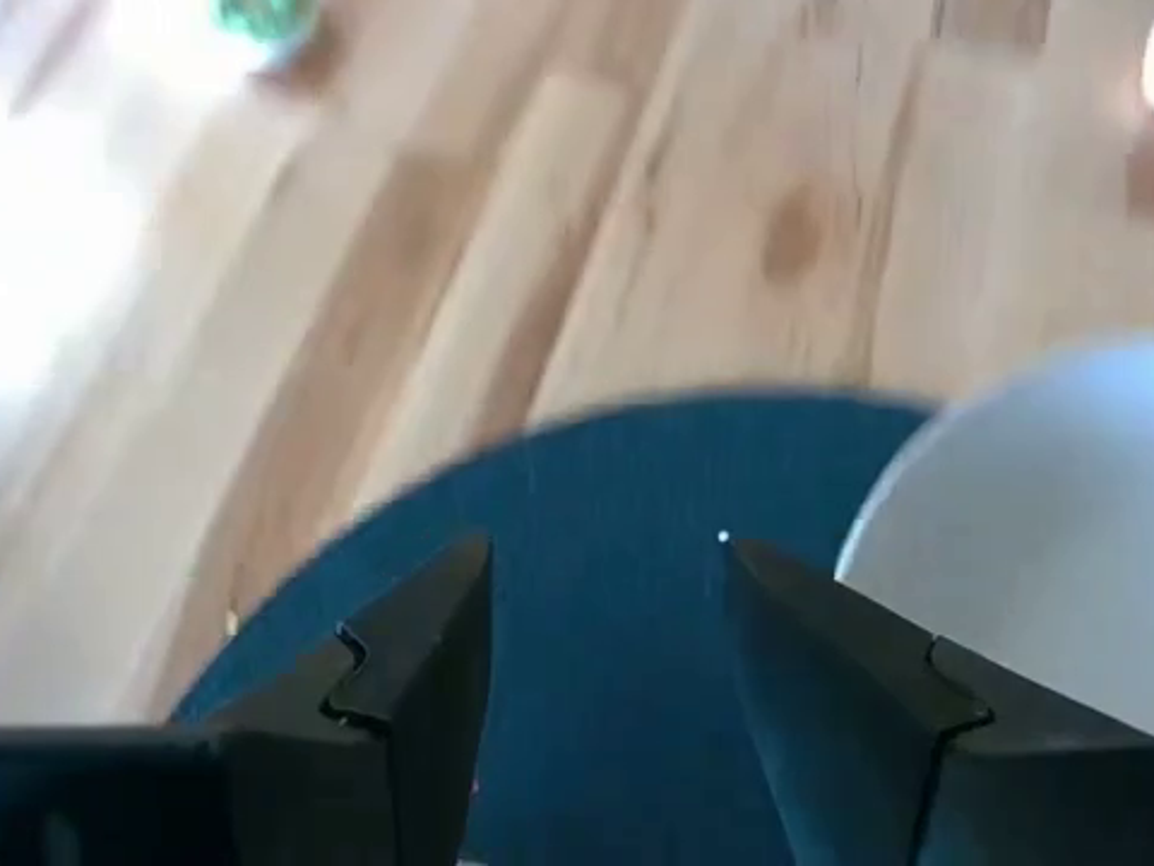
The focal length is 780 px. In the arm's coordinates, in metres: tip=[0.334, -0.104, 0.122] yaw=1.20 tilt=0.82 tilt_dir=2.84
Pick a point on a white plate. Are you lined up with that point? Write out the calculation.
White plate: at (1083, 532)
Where the gripper would land if lowered straight down: (625, 705)
Offset right in the image ~ 0.128 m
Offset up in the image ~ 0.040 m
Image right, in the arm's axes = (cos(yaw), sin(yaw)) = (cos(1.20), sin(1.20)) = (0.362, 0.932)
Image up, in the arm's axes = (-sin(yaw), cos(yaw)) = (-0.932, 0.362)
Move = offset right * image right + offset up * image up = 0.128 * (0.362, 0.932) + 0.040 * (-0.932, 0.362) = (0.009, 0.134) m
New position = tip + move = (0.334, -0.104) + (0.009, 0.134) = (0.343, 0.030) m
Length of the move = sqrt(0.009**2 + 0.134**2) = 0.134 m
Lined up (within 0.02 m)? 0.134 >= 0.02, so no
